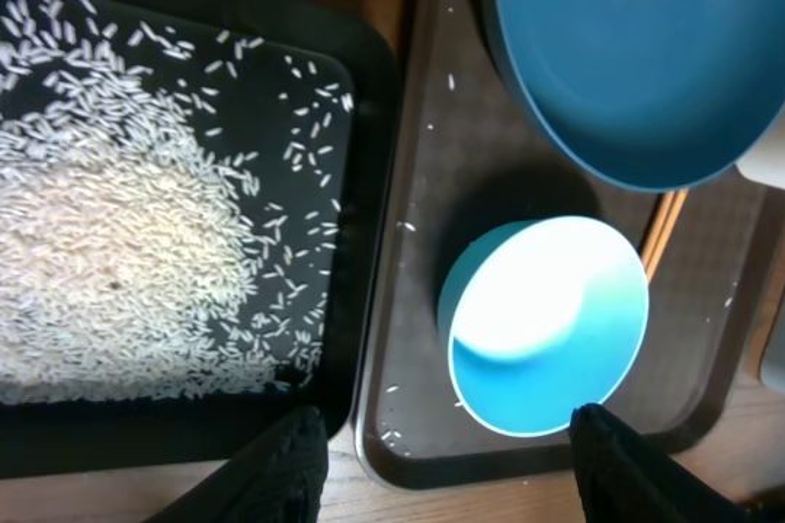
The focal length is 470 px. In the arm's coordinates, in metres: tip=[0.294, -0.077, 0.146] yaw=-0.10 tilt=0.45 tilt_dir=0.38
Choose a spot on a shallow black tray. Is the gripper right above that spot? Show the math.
Shallow black tray: pixel (74, 436)
Going straight down, the gripper lands at: (318, 256)
Error right in the image ≈ -0.107 m
Error up in the image ≈ -0.066 m
Image right, in the arm's axes = (cos(yaw), sin(yaw)) = (cos(-0.10), sin(-0.10)) = (0.995, -0.100)
Image up, in the arm's axes = (-sin(yaw), cos(yaw)) = (0.100, 0.995)
Move = error right * image right + error up * image up = -0.107 * (0.995, -0.100) + (-0.066) * (0.100, 0.995) = (-0.113, -0.055) m
Goal = tip + move = (0.294, -0.077) + (-0.113, -0.055) = (0.181, -0.132) m
Distance to move = sqrt((-0.113)^2 + (-0.055)^2) = 0.126 m
Lined up (within 0.02 m)? 0.126 >= 0.02, so no
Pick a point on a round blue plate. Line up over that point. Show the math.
Round blue plate: pixel (650, 82)
Going straight down, the gripper lands at: (318, 256)
Error right in the image ≈ 0.196 m
Error up in the image ≈ 0.092 m
Image right, in the arm's axes = (cos(yaw), sin(yaw)) = (cos(-0.10), sin(-0.10)) = (0.995, -0.100)
Image up, in the arm's axes = (-sin(yaw), cos(yaw)) = (0.100, 0.995)
Move = error right * image right + error up * image up = 0.196 * (0.995, -0.100) + 0.092 * (0.100, 0.995) = (0.204, 0.072) m
Goal = tip + move = (0.294, -0.077) + (0.204, 0.072) = (0.498, -0.005) m
Distance to move = sqrt(0.204^2 + 0.072^2) = 0.216 m
Lined up to begin with (within 0.02 m)? 0.216 >= 0.02, so no
